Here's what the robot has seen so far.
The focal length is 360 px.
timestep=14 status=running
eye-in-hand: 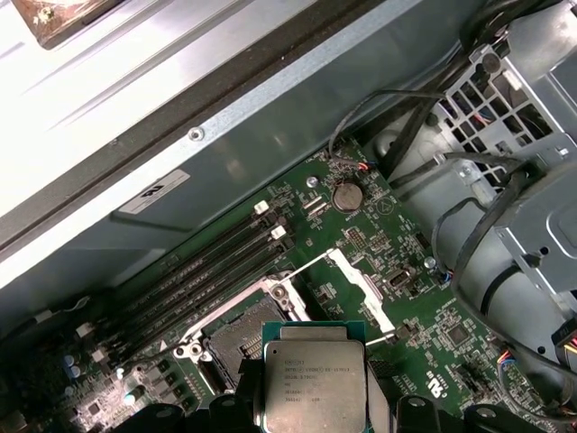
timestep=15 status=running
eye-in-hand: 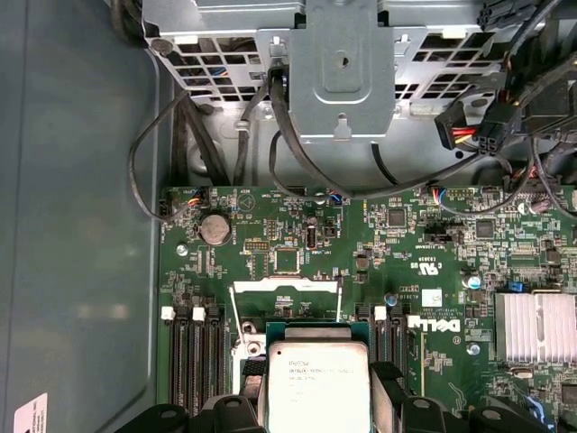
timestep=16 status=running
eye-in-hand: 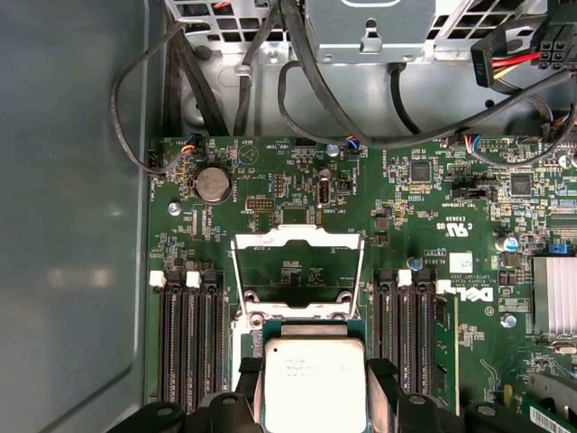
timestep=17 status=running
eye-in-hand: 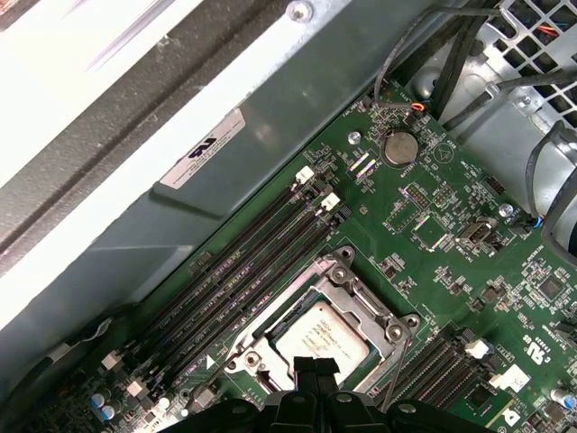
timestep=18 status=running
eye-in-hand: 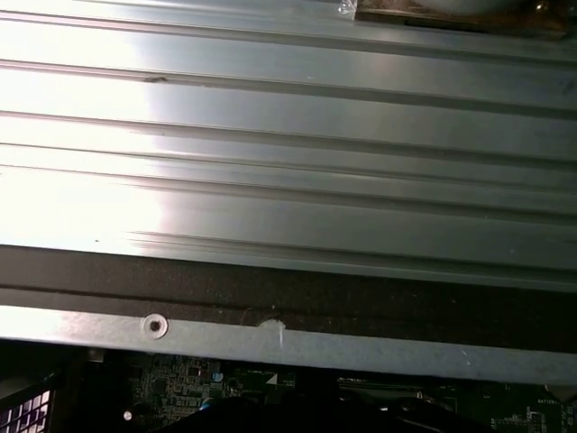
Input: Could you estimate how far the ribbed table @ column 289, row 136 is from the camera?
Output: Around 25.7 centimeters.
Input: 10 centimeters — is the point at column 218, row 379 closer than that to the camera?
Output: No.
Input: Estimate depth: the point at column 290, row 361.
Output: Around 7.0 centimeters.
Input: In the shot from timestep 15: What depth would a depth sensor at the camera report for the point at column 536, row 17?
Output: Around 15.8 centimeters.
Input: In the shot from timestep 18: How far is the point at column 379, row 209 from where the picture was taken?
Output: Around 25.4 centimeters.
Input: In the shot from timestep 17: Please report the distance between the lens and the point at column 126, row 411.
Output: Around 20.8 centimeters.
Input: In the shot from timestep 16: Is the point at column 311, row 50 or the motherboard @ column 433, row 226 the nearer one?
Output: The point at column 311, row 50.
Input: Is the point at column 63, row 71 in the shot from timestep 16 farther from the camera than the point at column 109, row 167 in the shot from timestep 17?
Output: Yes.
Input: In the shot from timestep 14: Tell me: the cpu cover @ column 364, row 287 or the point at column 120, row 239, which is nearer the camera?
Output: The point at column 120, row 239.
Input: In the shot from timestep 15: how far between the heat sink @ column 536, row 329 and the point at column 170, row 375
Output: Around 23.8 centimeters.
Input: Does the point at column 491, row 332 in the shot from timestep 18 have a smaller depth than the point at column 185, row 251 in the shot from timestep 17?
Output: Yes.
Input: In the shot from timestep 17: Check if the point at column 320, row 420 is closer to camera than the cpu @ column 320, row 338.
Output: Yes.
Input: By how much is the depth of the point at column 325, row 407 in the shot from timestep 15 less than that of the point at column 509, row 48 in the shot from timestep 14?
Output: 3.8 centimeters.
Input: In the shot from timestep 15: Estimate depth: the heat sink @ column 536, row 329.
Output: Around 21.9 centimeters.
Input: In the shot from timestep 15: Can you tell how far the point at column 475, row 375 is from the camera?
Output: Around 23.1 centimeters.
